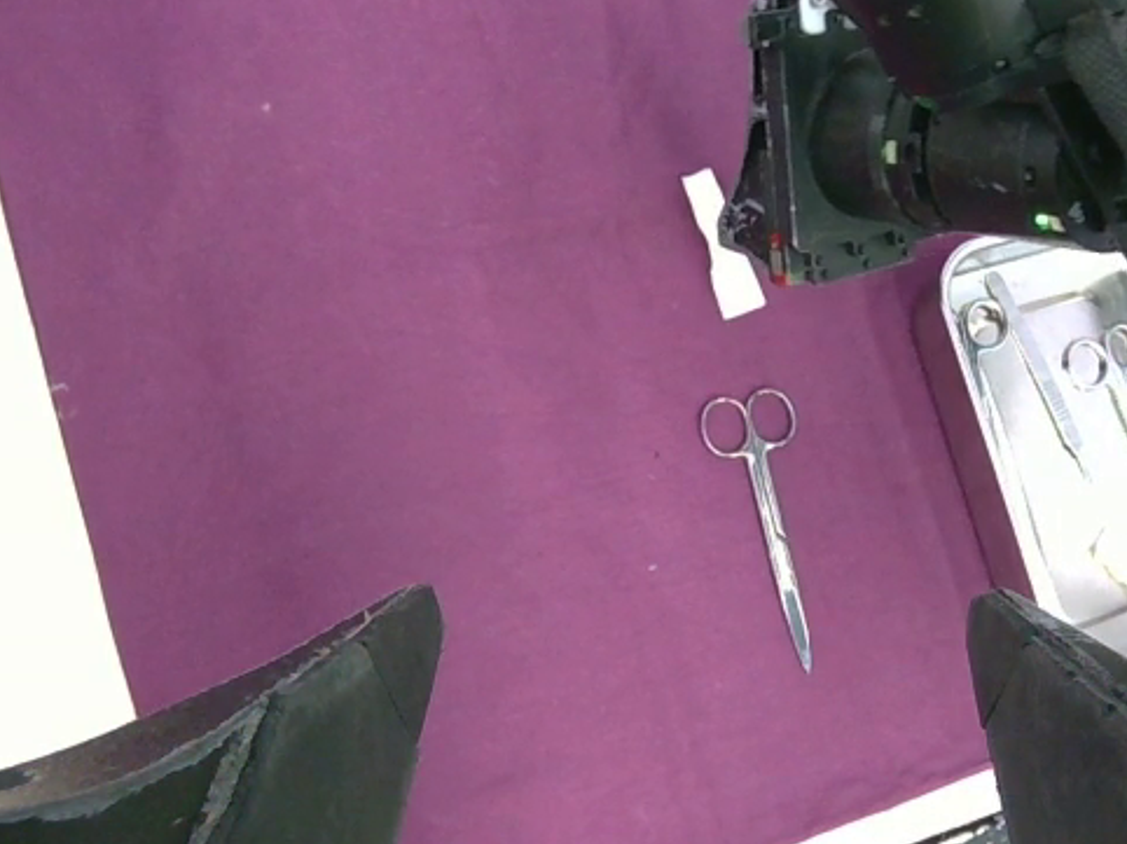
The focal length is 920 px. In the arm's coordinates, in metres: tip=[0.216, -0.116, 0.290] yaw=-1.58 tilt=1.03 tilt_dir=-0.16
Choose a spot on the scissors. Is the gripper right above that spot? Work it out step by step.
Scissors: at (758, 447)
Spot straight below the gripper: (565, 623)
Error right in the picture ≈ 0.091 m
Error up in the picture ≈ 0.086 m
Picture right, in the arm's axes = (cos(yaw), sin(yaw)) = (cos(-1.58), sin(-1.58)) = (-0.009, -1.000)
Picture up, in the arm's axes = (-sin(yaw), cos(yaw)) = (1.000, -0.009)
Move = error right × picture right + error up × picture up = 0.091 × (-0.009, -1.000) + 0.086 × (1.000, -0.009) = (0.085, -0.092) m
New position = tip + move = (0.216, -0.116) + (0.085, -0.092) = (0.301, -0.208) m
Distance to move = √(0.085² + (-0.092)²) = 0.125 m
Lined up (within 0.02 m)? 0.125 ≥ 0.02, so no
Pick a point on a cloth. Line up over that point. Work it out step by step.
Cloth: at (363, 260)
Spot straight below the gripper: (565, 623)
Error right in the picture ≈ -0.094 m
Error up in the picture ≈ 0.160 m
Picture right, in the arm's axes = (cos(yaw), sin(yaw)) = (cos(-1.58), sin(-1.58)) = (-0.009, -1.000)
Picture up, in the arm's axes = (-sin(yaw), cos(yaw)) = (1.000, -0.009)
Move = error right × picture right + error up × picture up = -0.094 × (-0.009, -1.000) + 0.160 × (1.000, -0.009) = (0.161, 0.093) m
New position = tip + move = (0.216, -0.116) + (0.161, 0.093) = (0.377, -0.023) m
Distance to move = √(0.161² + 0.093²) = 0.186 m
Lined up before moving (within 0.02 m)? 0.186 ≥ 0.02, so no
